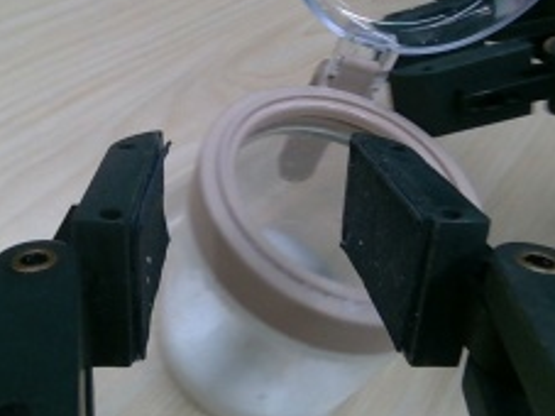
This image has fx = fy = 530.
### The spot at pixel x=316, y=37: how much farther than the spot at pixel x=470, y=74?
Options: 0.82 meters | 0.09 meters | 0.39 meters | 0.19 meters
0.19 meters

### Camera distance of the spot at pixel x=1, y=86?
Options: 0.06 meters | 0.03 meters | 0.25 meters | 0.12 meters
0.25 meters

### Estimate how far from the lens the spot at pixel x=145, y=177 is.
Options: 0.09 meters | 0.13 meters
0.09 meters

### How much distance separates the camera from the spot at pixel x=521, y=55?
Options: 0.16 meters | 0.09 meters | 0.05 meters | 0.29 meters
0.16 meters

### Estimate the distance that separates the spot at pixel x=1, y=86 and the spot at pixel x=316, y=37.
Options: 0.04 meters | 0.12 meters | 0.07 meters | 0.20 meters
0.20 meters

### depth from camera for the spot at pixel x=424, y=94
Options: 0.09 meters | 0.30 meters | 0.05 meters | 0.16 meters
0.16 meters

### Camera distance of the spot at pixel x=184, y=334?
Options: 0.29 meters | 0.17 meters
0.17 meters

